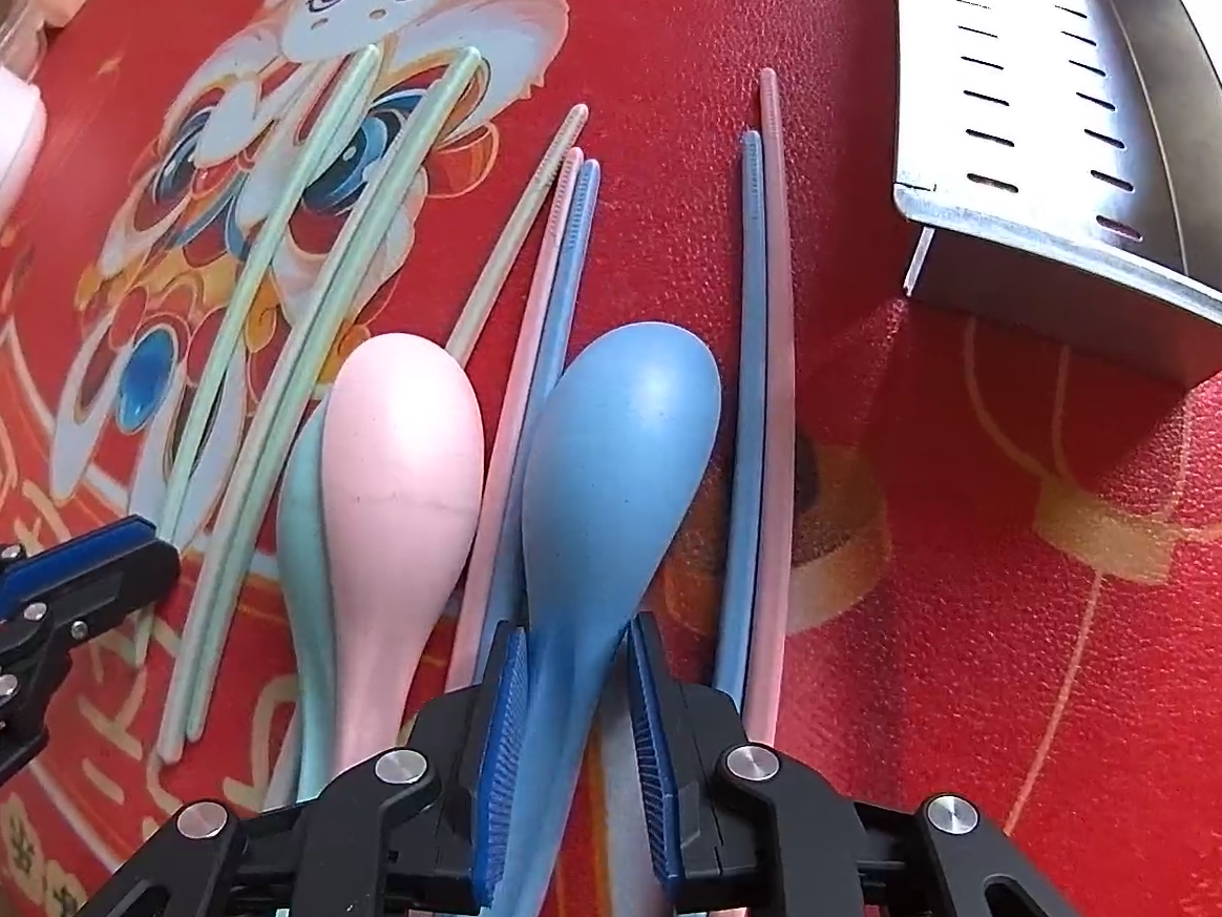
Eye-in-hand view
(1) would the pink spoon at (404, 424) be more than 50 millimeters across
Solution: no
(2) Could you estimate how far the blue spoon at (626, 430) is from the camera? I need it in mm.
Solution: 107 millimeters
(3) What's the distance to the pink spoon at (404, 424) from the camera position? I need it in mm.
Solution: 126 millimeters
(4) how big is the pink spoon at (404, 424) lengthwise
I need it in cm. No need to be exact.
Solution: 8 centimeters
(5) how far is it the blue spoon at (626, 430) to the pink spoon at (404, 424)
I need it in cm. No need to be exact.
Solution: 5 centimeters
